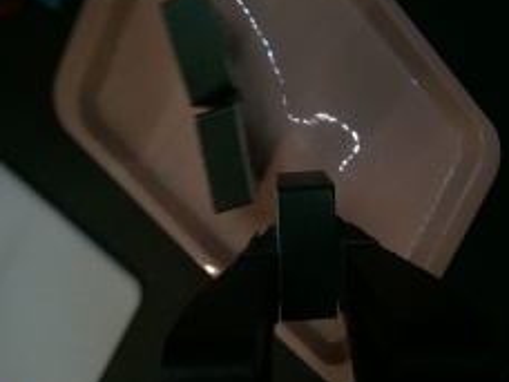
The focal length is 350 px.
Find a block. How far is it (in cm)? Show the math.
Location: (190, 23)
Endpoints: (177, 55), (222, 40)
Size in the image = sqrt((222 - 177)^2 + (55 - 40)^2) = 47 px
Real size ≈ 2.0 cm
Depth = focal length * real size / size in the image = 350 * 2.0 / 47 = 14.9 cm
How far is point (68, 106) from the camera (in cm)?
17.9
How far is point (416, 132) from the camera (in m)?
0.200
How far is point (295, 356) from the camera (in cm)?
21.6
